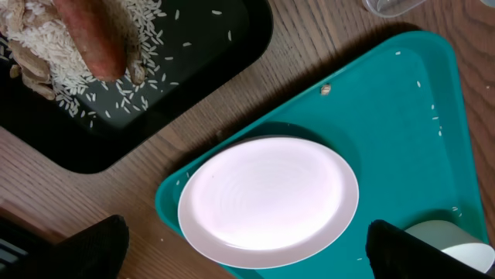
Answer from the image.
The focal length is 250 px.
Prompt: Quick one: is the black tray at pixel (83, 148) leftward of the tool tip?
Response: Yes

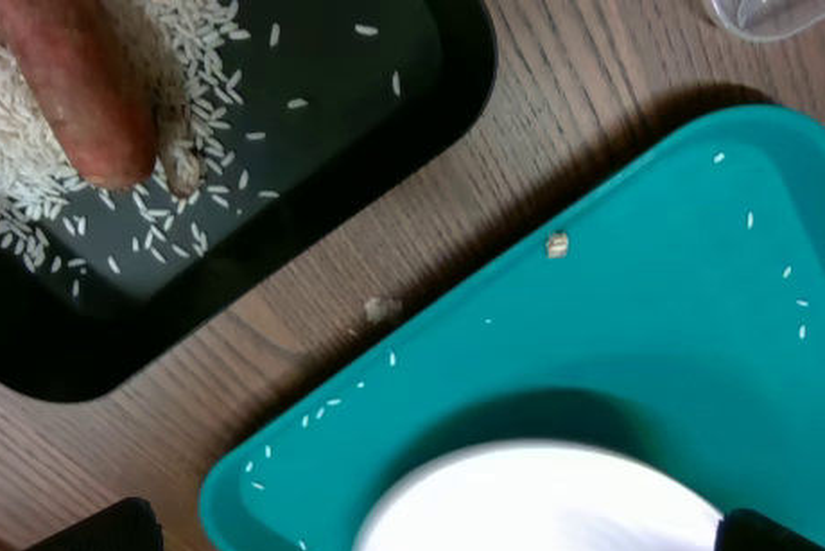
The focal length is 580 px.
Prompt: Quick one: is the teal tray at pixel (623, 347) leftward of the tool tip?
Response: No

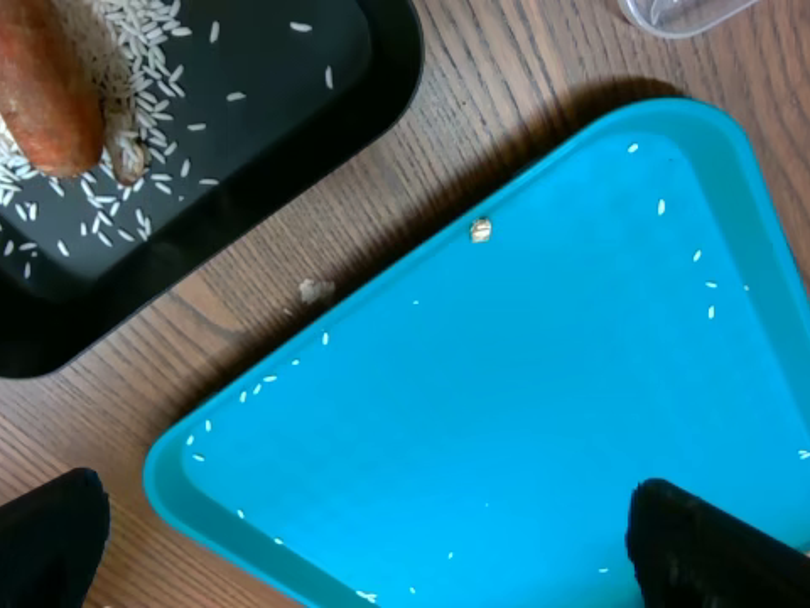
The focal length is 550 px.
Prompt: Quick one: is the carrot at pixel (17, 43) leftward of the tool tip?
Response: Yes

